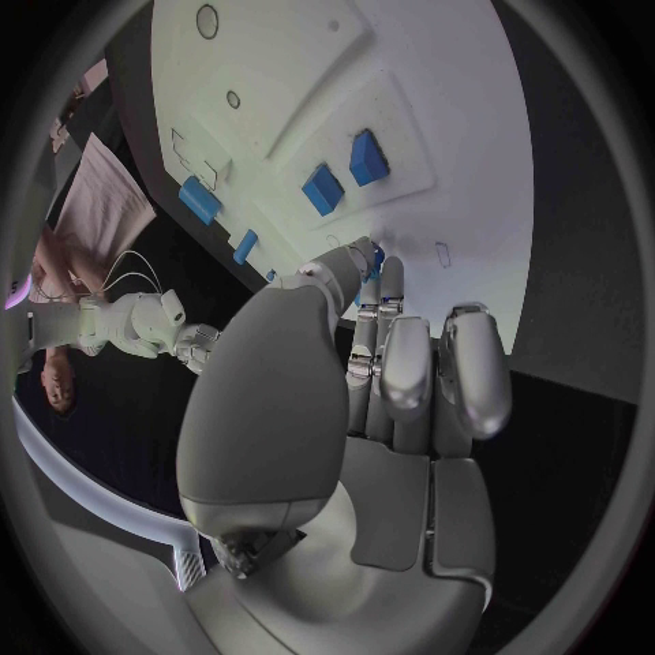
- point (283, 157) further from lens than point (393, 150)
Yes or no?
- Yes
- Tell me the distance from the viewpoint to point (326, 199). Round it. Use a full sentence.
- The range from the camera to point (326, 199) is 4 inches.
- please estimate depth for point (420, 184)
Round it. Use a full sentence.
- Looking through the camera, point (420, 184) is about 3 inches away.
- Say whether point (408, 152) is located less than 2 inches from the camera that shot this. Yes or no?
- No
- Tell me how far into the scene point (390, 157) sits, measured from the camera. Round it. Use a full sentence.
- The distance from the camera to point (390, 157) is 3 inches.
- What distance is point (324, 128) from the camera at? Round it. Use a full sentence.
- Relative to the camera, point (324, 128) sits at a depth of 3 inches.
